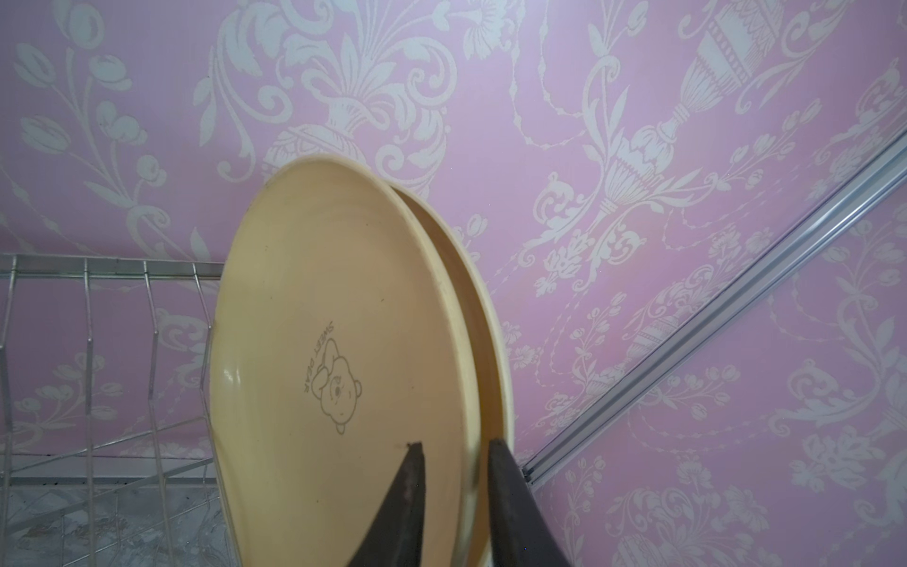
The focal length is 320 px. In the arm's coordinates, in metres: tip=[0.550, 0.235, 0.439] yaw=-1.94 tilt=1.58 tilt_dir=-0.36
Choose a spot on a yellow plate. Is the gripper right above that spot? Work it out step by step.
Yellow plate: pixel (343, 343)
Where the gripper would land: (452, 458)
Error right in the image ~ -0.041 m
Error up in the image ~ 0.057 m
Image right, in the arm's axes = (cos(yaw), sin(yaw)) = (cos(-1.94), sin(-1.94)) = (-0.361, -0.933)
Image up, in the arm's axes = (-sin(yaw), cos(yaw)) = (0.933, -0.361)
Move = error right * image right + error up * image up = -0.041 * (-0.361, -0.933) + 0.057 * (0.933, -0.361) = (0.068, 0.018) m
Goal = tip + move = (0.550, 0.235) + (0.068, 0.018) = (0.618, 0.253) m
Length of the move = sqrt(0.068**2 + 0.018**2) = 0.070 m
Lined up (within 0.02 m)? 0.070 >= 0.02, so no
